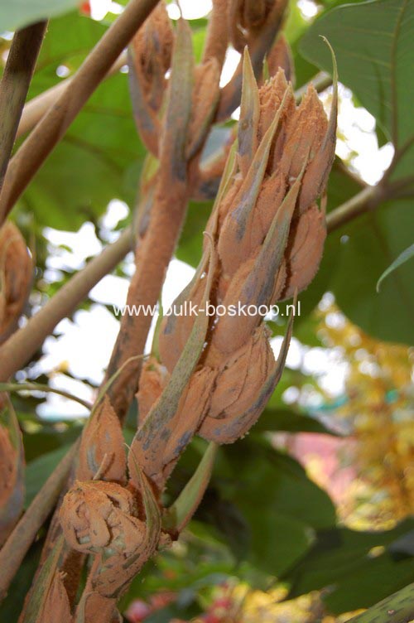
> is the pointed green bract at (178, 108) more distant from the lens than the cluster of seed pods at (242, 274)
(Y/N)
Y
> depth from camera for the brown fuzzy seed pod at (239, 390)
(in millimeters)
240
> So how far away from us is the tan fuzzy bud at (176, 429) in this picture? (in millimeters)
243
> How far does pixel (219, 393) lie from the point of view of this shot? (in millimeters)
243
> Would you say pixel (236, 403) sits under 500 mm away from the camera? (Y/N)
Y
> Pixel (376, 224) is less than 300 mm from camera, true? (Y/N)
N
